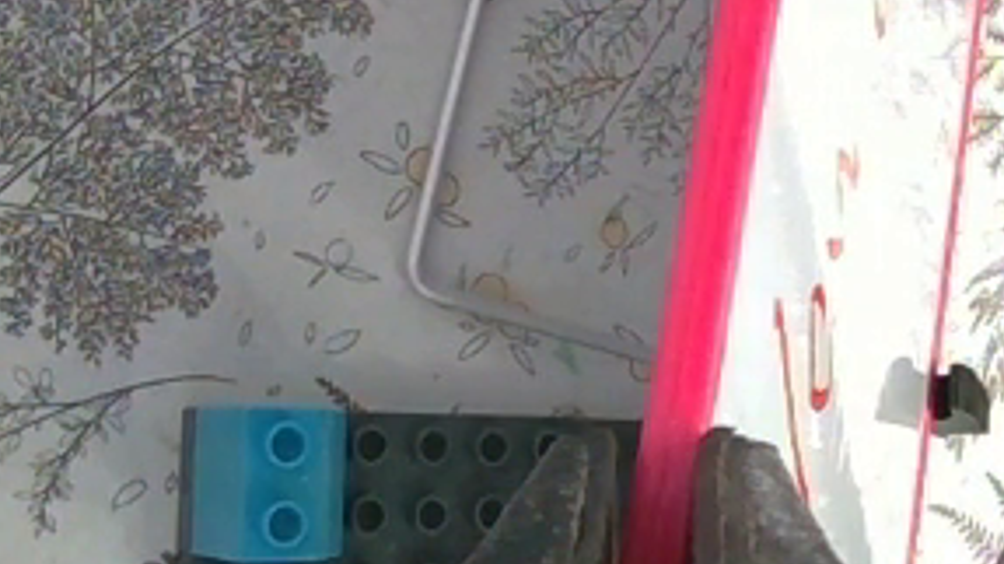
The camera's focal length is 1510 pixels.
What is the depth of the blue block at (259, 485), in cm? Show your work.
True size ≈ 3.3 cm
Endpoints: (187, 485), (344, 485)
Size in the image = 344 − 187 = 157 px
Depth = focal length × true size / size in the image = 1510 × 3.3 / 157 = 31.7 cm
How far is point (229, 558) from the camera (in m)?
0.31
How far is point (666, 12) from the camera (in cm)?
42.0
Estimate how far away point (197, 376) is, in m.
0.34
